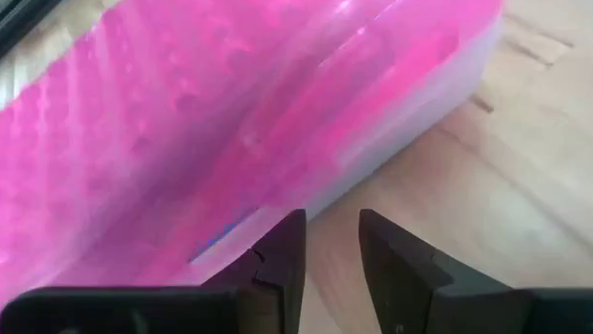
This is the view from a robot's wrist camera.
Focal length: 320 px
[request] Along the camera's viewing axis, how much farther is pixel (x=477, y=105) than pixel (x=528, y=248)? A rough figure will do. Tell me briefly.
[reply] 24mm more distance.
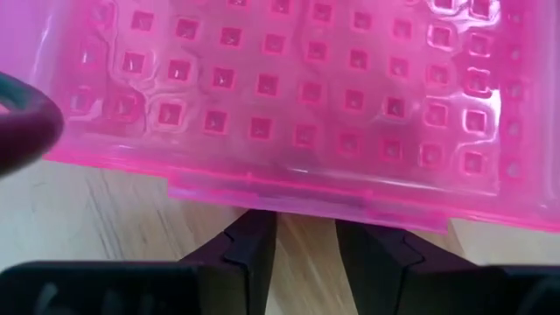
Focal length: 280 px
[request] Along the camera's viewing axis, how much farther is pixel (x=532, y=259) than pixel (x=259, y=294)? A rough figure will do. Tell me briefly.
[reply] 48mm more distance.
